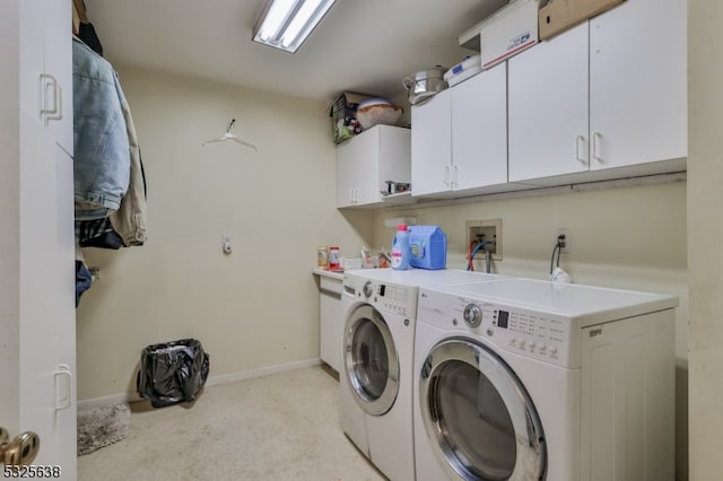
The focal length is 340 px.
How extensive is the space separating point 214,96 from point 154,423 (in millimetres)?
2340

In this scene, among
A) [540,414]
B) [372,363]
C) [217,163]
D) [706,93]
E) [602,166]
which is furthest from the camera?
[217,163]

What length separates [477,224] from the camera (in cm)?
222

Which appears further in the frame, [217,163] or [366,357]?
[217,163]

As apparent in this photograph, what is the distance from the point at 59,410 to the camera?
0.92 meters

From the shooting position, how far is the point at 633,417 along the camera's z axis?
1062 millimetres

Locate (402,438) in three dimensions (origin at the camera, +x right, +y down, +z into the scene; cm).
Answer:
(18, 87, 149)

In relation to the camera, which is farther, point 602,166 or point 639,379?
point 602,166

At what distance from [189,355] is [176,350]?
0.09 metres

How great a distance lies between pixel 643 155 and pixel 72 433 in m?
2.15

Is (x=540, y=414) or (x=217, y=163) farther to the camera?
(x=217, y=163)

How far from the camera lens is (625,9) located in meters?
1.20

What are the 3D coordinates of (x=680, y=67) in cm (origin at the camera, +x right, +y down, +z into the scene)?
(101, -55, 108)

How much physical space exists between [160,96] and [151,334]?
1.74 metres

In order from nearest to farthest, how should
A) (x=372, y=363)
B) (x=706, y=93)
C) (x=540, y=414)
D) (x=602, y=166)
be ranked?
(x=706, y=93) → (x=540, y=414) → (x=602, y=166) → (x=372, y=363)

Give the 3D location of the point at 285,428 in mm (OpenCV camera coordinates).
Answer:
(-466, 1150, 2084)

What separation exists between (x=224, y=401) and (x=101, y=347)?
3.01ft

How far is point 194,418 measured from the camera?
2209 mm

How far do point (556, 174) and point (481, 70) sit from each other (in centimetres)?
69

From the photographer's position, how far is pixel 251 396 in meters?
2.49

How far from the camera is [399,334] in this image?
1514 mm

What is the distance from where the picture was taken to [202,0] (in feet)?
5.69

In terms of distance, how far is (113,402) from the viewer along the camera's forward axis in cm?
236
